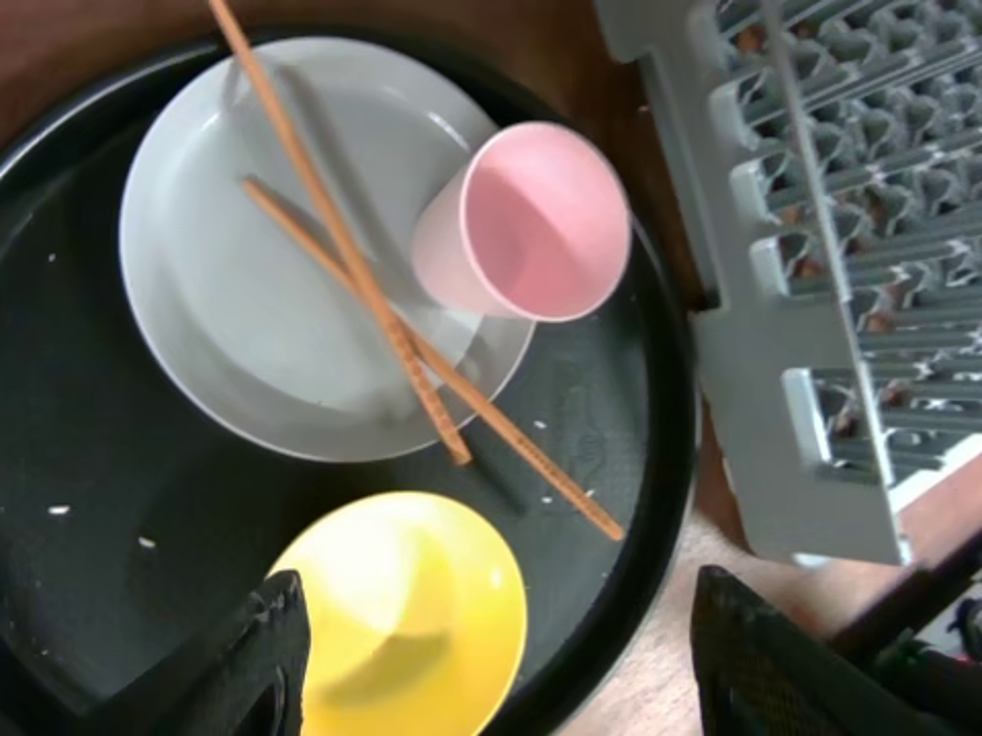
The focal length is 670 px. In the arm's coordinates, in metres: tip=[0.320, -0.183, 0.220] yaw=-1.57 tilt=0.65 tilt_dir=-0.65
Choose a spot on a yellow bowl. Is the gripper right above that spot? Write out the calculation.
Yellow bowl: at (406, 563)
Spot straight below the gripper: (293, 463)
Error right in the picture: about 0.053 m
Error up in the picture: about -0.049 m
Picture right, in the arm's axes = (cos(yaw), sin(yaw)) = (cos(-1.57), sin(-1.57)) = (0.001, -1.000)
Picture up, in the arm's axes = (-sin(yaw), cos(yaw)) = (1.000, 0.001)
Move = error right * picture right + error up * picture up = 0.053 * (0.001, -1.000) + (-0.049) * (1.000, 0.001) = (-0.049, -0.053) m
Goal = tip + move = (0.320, -0.183) + (-0.049, -0.053) = (0.271, -0.236) m
Distance to move = sqrt((-0.049)^2 + (-0.053)^2) = 0.072 m
Lined up (within 0.02 m)? 0.072 >= 0.02, so no
